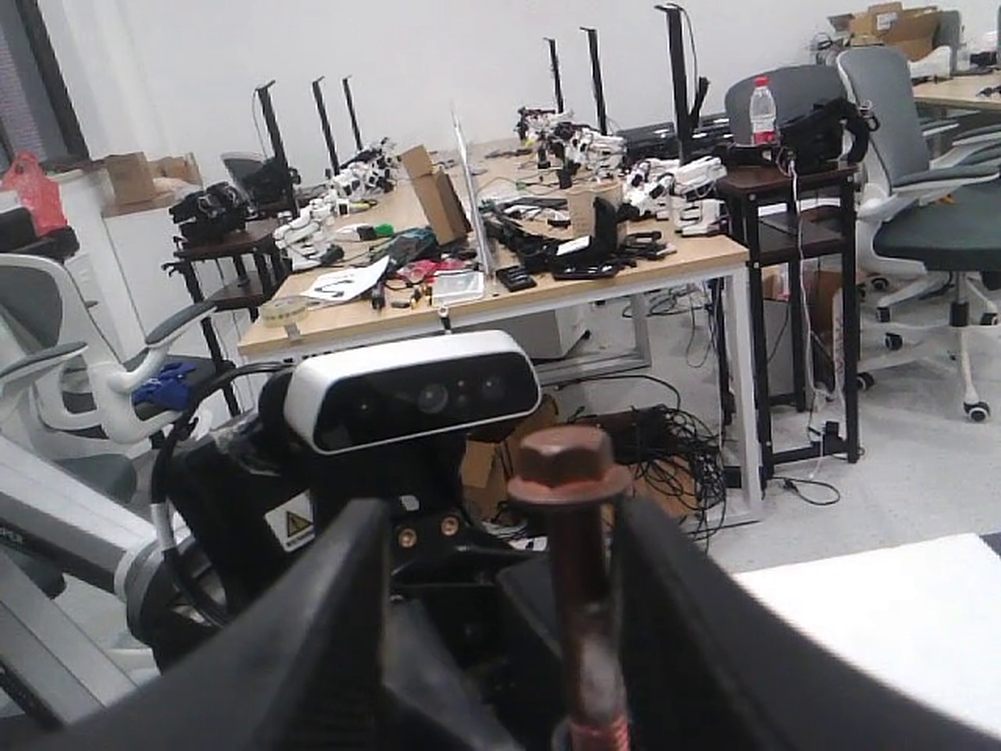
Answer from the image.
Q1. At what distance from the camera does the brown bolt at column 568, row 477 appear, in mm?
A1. 119 mm from the camera.

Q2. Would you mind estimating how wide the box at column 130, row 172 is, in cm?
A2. Approximately 20.8 cm.

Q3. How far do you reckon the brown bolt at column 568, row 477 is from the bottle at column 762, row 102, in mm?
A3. It comes to 2231 mm.

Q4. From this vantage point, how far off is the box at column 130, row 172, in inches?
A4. The depth is 148.0 in.

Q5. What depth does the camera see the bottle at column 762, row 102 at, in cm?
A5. The depth is 212.6 cm.

